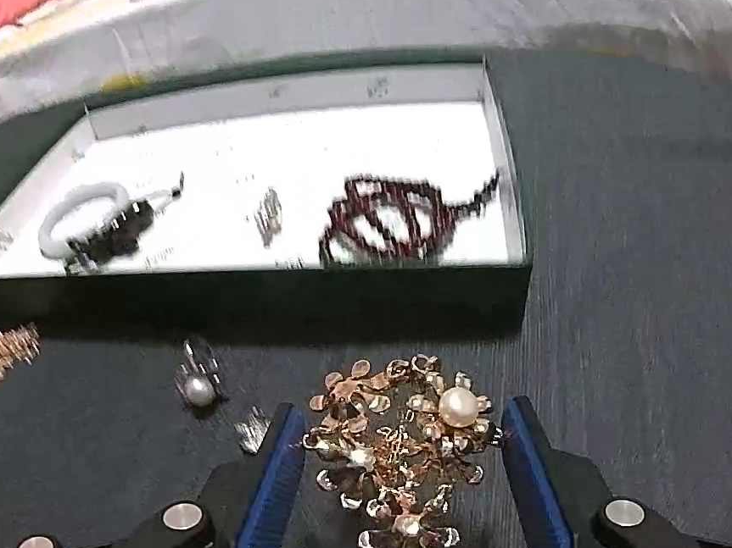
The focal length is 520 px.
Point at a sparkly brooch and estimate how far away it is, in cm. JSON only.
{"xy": [399, 473], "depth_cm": 11.4}
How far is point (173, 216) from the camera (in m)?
0.283
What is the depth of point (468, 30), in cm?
49.1
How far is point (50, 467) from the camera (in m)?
0.170
